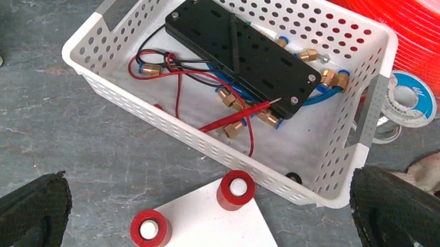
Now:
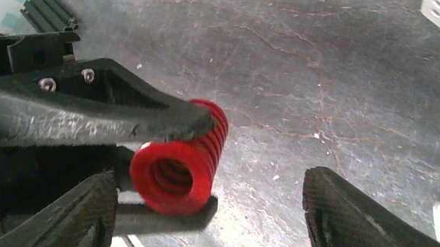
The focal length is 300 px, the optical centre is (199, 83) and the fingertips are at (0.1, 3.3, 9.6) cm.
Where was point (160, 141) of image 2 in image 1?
out of view
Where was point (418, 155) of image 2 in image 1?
[117, 191]
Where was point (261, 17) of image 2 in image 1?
out of view
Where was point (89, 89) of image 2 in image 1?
out of view
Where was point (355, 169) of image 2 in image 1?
[77, 224]
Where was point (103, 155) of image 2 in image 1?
out of view
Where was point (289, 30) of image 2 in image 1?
[1, 127]
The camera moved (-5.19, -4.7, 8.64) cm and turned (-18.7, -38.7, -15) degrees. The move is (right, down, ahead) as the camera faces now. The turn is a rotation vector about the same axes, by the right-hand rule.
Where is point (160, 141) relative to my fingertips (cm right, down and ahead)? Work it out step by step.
In image 1: out of view, so can't triangulate
Depth ≈ 9.6 cm
Right of the camera = (x - centre x) × depth / focal length = (160 - 199) × 9.6 / 300 = -1.2 cm
Down from the camera = (y - centre y) × depth / focal length = (141 - 83) × 9.6 / 300 = 1.9 cm
From the fingertips = (right, down, depth) - fingertips = (-1.2, 1.9, 9.6) - (0.1, 3.3, 9.6) = (-1.3, -1.4, 0.0) cm
Would the fingertips close on that exact spot? maybe
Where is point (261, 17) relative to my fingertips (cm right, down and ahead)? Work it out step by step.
In image 1: out of view, so can't triangulate
Depth ≈ 32.8 cm
Right of the camera = (x - centre x) × depth / focal length = (261 - 199) × 32.8 / 300 = 6.8 cm
Down from the camera = (y - centre y) × depth / focal length = (17 - 83) × 32.8 / 300 = -7.2 cm
From the fingertips = (right, down, depth) - fingertips = (6.8, -7.2, 32.8) - (0.1, 3.3, 9.6) = (6.7, -10.5, 23.2) cm
Would the fingertips close on that exact spot? no
